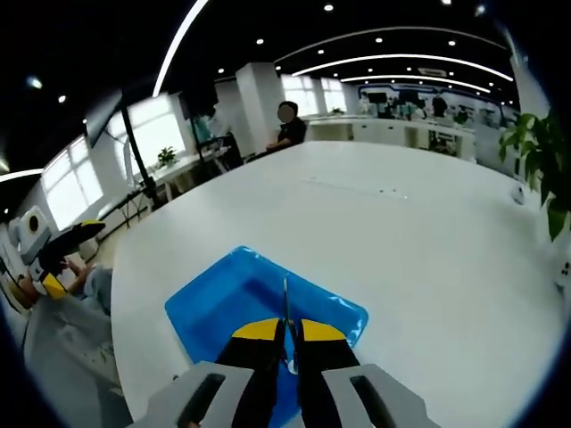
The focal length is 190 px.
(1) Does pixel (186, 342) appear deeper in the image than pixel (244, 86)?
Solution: no
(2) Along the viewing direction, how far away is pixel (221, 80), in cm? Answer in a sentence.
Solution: Pixel (221, 80) is at a depth of 334.0 cm.
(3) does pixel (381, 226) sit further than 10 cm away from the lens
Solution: yes
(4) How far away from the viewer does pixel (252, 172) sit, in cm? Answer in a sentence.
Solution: Pixel (252, 172) lies at roughly 71.3 cm from the camera.
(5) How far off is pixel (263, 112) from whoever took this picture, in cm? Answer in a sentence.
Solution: The distance between the lens and pixel (263, 112) is 333.2 cm.
